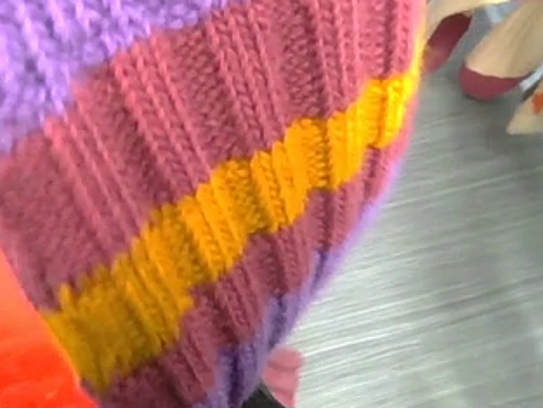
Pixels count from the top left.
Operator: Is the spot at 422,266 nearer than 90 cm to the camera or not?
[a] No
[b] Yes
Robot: b
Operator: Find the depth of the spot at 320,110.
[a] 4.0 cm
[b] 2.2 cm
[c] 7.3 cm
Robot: c
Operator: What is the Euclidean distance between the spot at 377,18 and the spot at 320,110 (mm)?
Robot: 11 mm
